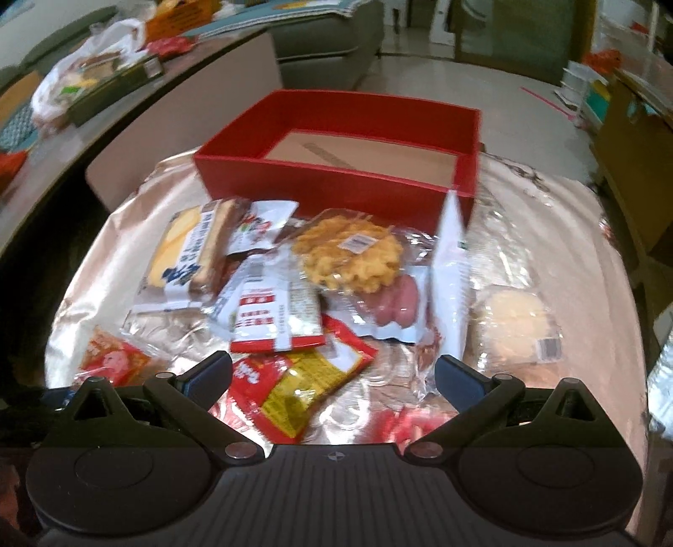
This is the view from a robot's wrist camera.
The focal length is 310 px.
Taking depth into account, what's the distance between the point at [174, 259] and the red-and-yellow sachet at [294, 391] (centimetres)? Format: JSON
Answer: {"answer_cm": 17.5}
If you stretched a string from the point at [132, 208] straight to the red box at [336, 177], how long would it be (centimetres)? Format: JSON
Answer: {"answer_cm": 27.6}
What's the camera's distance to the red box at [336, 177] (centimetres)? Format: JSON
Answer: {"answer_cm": 24.4}
